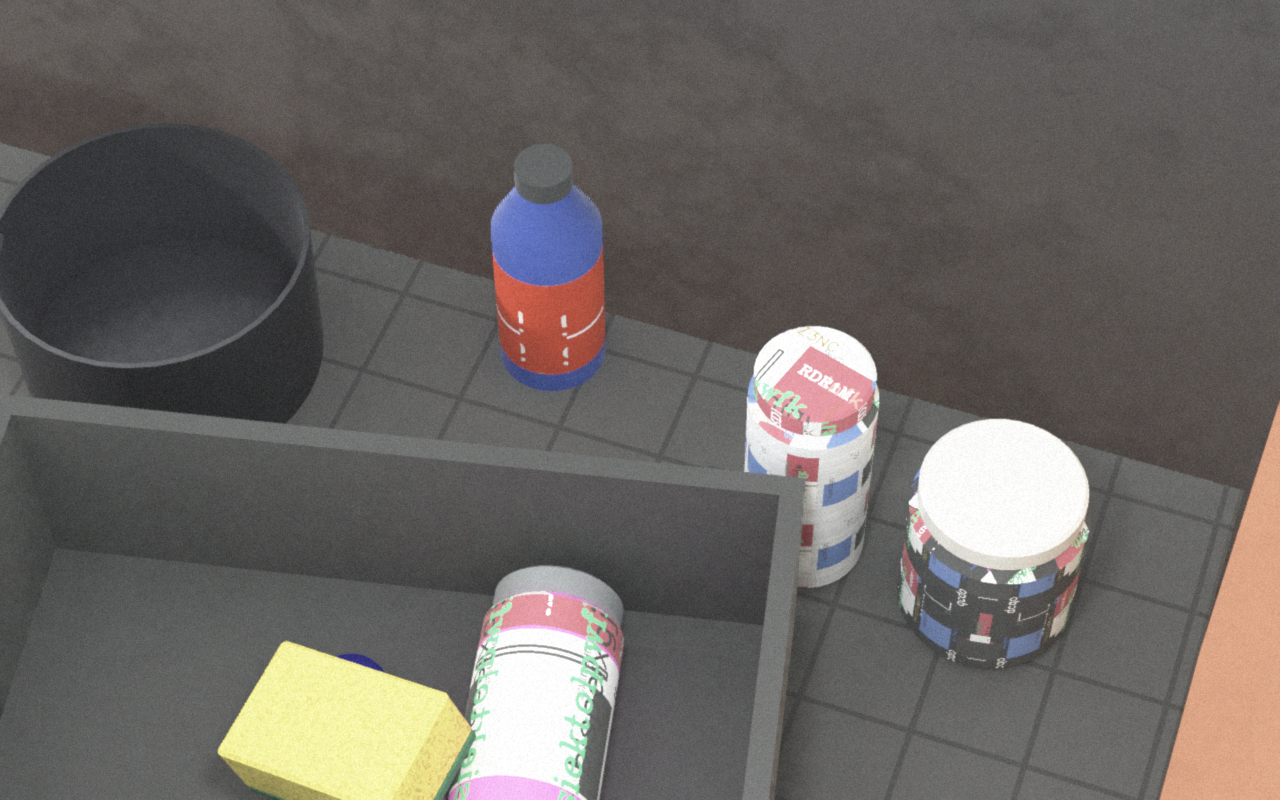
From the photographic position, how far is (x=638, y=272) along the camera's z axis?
171.1 cm

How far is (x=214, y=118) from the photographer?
1.744m

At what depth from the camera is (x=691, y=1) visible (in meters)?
1.496

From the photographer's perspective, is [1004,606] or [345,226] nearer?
[1004,606]

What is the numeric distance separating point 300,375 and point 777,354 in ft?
0.959

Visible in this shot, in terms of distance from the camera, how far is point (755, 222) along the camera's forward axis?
5.344 feet

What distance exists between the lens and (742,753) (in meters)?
1.270

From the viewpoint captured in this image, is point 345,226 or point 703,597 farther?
point 345,226

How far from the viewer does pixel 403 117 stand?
65.82 inches

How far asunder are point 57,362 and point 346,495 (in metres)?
0.173

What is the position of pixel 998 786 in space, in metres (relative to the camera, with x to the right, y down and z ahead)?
(0.176, 0.190, 1.261)

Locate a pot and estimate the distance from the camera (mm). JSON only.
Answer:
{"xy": [163, 276], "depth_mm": 1457}

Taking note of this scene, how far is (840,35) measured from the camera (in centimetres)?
147.5

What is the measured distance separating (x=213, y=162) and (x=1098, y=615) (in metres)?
0.540

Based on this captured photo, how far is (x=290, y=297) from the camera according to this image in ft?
4.384

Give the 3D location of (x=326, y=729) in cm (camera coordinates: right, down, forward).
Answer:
(-14.5, 15.2, 118.5)

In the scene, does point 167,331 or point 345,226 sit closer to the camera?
point 167,331

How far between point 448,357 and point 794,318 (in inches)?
13.30
